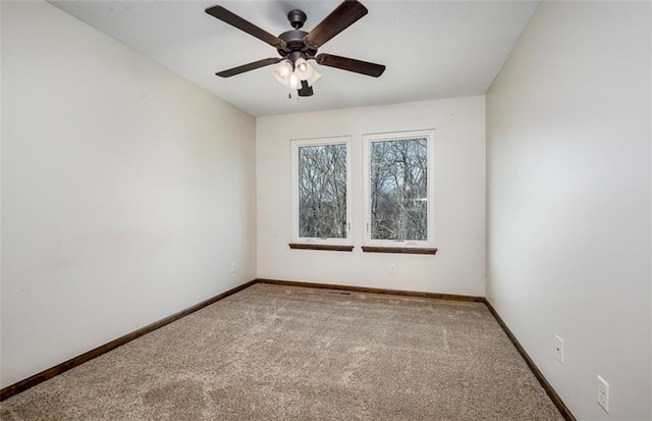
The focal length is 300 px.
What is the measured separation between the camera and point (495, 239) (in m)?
3.04

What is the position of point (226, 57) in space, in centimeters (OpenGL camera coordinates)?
(-86, 132, -262)

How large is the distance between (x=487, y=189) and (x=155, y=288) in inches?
140

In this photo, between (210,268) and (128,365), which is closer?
(128,365)

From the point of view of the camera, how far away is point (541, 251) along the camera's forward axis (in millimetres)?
1884

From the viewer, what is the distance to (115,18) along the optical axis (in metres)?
2.10

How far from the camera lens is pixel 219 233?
3.63m

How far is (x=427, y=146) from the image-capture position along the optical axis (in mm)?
3709

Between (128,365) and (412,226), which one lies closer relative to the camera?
(128,365)

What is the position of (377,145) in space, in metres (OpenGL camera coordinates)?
(0.67, 0.84, -3.91)

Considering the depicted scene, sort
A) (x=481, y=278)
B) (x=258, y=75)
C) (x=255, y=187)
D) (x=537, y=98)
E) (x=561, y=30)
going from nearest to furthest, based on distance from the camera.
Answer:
(x=561, y=30) < (x=537, y=98) < (x=258, y=75) < (x=481, y=278) < (x=255, y=187)

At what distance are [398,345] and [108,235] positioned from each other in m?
2.42

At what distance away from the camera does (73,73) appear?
209cm

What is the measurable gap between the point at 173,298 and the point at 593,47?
3.50m

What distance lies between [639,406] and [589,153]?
994 millimetres

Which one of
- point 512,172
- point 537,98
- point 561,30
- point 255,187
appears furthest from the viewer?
point 255,187

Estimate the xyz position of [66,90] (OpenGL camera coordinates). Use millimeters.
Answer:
(-1751, 812, -2045)

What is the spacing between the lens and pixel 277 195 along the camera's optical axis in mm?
4305

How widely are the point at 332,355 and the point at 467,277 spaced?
2.09 metres

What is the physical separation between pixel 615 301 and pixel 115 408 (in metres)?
2.46

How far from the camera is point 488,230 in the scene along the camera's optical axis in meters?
3.36

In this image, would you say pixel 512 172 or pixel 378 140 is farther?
pixel 378 140

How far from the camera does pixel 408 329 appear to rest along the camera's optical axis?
8.91 ft
